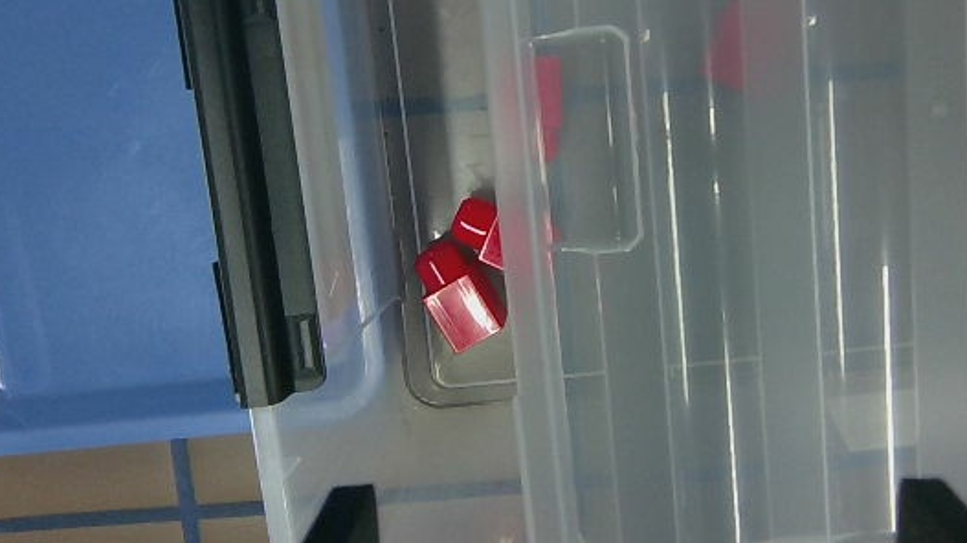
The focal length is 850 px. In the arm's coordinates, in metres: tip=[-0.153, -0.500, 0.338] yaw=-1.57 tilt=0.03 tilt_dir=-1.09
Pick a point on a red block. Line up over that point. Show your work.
Red block: at (461, 299)
Spot straight below the gripper: (579, 233)
Gap right in the image ~ -0.066 m
Gap up in the image ~ -0.031 m
Image right, in the arm's axes = (cos(yaw), sin(yaw)) = (cos(-1.57), sin(-1.57)) = (0.001, -1.000)
Image up, in the arm's axes = (-sin(yaw), cos(yaw)) = (1.000, 0.001)
Move = gap right * image right + gap up * image up = -0.066 * (0.001, -1.000) + (-0.031) * (1.000, 0.001) = (-0.031, 0.066) m
New position = tip + move = (-0.153, -0.500) + (-0.031, 0.066) = (-0.184, -0.434) m
Length of the move = sqrt((-0.031)**2 + 0.066**2) = 0.073 m
Lined up to begin with (within 0.02 m)? 0.073 >= 0.02, so no
